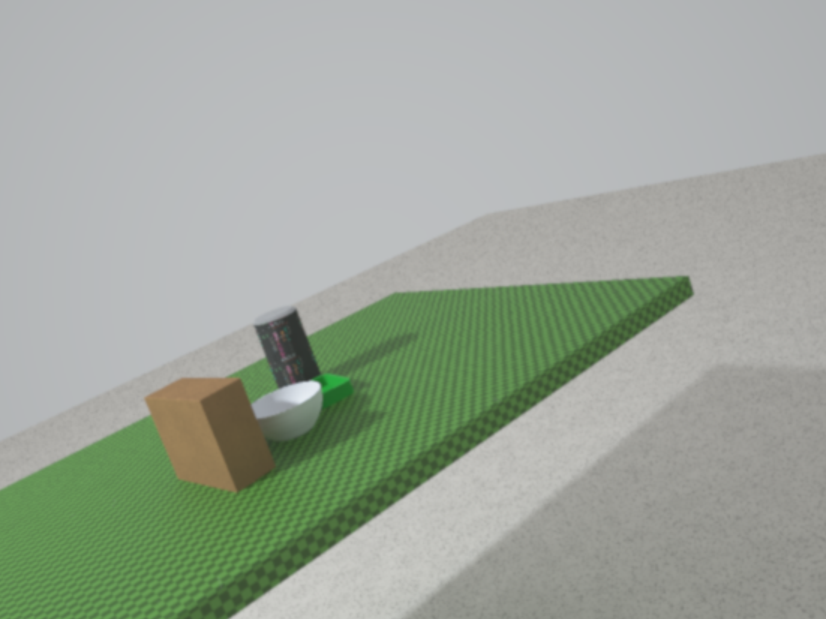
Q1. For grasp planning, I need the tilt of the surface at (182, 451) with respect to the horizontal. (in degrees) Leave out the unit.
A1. 90

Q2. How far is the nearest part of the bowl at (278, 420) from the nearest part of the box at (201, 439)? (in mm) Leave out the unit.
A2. 27

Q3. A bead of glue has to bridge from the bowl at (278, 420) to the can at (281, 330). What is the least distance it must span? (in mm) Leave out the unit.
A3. 80

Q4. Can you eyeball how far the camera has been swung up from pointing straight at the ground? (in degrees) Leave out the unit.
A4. 77

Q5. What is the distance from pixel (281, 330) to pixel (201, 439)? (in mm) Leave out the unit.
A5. 261

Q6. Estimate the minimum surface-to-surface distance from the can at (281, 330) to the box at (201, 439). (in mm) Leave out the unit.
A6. 160

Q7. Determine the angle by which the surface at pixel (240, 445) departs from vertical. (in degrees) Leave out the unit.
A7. 0

